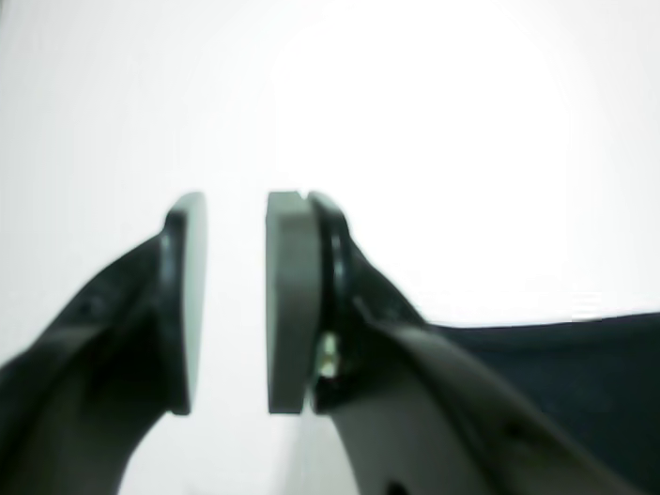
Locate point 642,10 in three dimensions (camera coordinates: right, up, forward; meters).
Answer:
(0.112, 0.086, 0.209)

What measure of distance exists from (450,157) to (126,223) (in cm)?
18.8

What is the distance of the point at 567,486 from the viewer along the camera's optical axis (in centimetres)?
5.7

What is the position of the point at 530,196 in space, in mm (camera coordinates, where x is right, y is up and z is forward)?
(74, 19, 208)

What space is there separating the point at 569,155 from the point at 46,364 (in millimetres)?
195

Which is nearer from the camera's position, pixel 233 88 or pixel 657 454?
pixel 657 454

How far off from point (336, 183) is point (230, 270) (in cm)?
6.8

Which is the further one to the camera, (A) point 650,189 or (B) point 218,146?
(B) point 218,146

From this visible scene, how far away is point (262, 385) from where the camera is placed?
9.12 inches

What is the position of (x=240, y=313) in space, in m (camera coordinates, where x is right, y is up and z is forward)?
(-0.044, -0.032, 0.246)

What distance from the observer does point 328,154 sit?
0.25 m

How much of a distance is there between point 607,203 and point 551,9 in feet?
0.28

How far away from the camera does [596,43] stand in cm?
21.3

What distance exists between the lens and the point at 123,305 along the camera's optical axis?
80 millimetres

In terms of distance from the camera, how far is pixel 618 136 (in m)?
0.20

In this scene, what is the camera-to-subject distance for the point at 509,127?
0.22 metres

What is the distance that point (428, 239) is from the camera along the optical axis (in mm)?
219

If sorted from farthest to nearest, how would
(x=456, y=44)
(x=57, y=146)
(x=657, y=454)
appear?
1. (x=57, y=146)
2. (x=456, y=44)
3. (x=657, y=454)

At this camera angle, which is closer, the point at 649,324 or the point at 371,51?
the point at 649,324

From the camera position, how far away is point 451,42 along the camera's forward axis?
0.783 ft

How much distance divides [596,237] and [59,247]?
29.8 cm

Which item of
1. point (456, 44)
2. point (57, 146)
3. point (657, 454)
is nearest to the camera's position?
point (657, 454)

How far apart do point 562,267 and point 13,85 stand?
422mm
